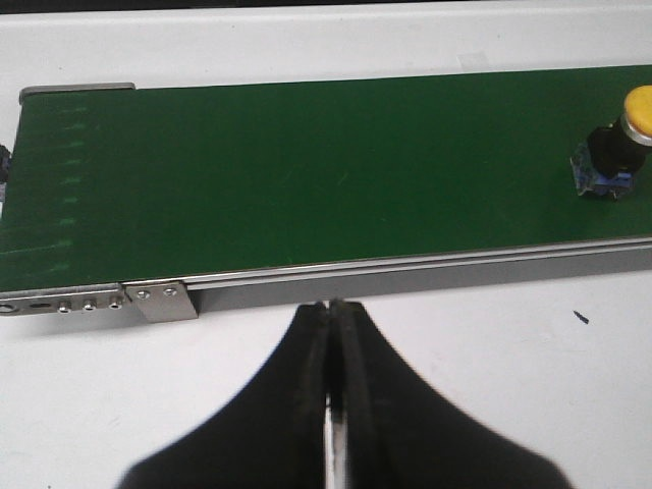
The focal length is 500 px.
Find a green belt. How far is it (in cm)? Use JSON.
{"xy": [306, 174], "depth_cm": 34.3}
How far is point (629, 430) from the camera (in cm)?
34.6
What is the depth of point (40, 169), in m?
0.330
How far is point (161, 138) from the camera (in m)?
0.349
